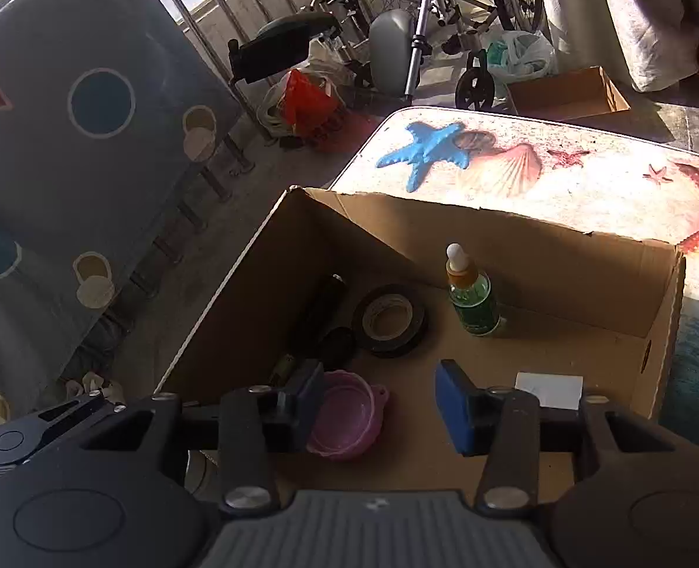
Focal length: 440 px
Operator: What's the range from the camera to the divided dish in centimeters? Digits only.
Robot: not visible
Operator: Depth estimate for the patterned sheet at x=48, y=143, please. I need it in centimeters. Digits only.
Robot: 101.5
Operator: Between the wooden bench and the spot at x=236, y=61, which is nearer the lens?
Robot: not in this picture
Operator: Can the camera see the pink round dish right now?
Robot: yes
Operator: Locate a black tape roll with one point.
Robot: x=390, y=320
